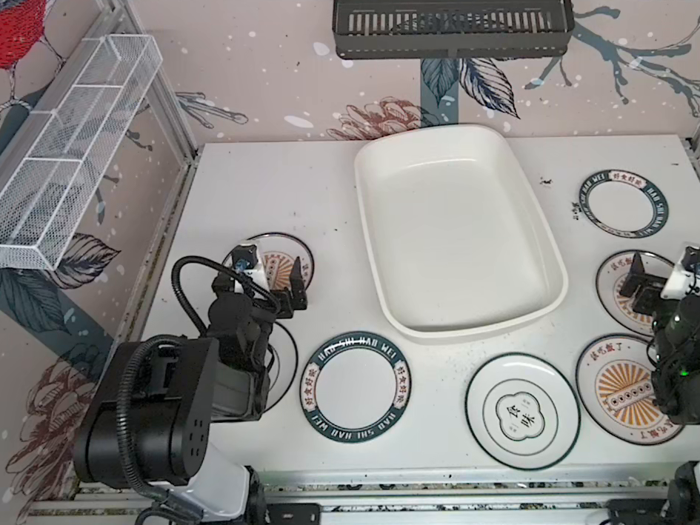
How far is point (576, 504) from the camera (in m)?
0.781
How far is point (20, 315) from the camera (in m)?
0.769
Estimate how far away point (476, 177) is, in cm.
116.3
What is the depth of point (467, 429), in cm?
82.7
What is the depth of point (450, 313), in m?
0.953
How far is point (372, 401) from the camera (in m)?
0.860
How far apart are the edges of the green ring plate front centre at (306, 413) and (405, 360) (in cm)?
17.5
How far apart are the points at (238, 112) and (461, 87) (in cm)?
50.2
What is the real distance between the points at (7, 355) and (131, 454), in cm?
43.7
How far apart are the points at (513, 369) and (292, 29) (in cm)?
75.0
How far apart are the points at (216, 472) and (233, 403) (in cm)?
7.9
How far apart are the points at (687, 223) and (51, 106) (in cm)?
114.6
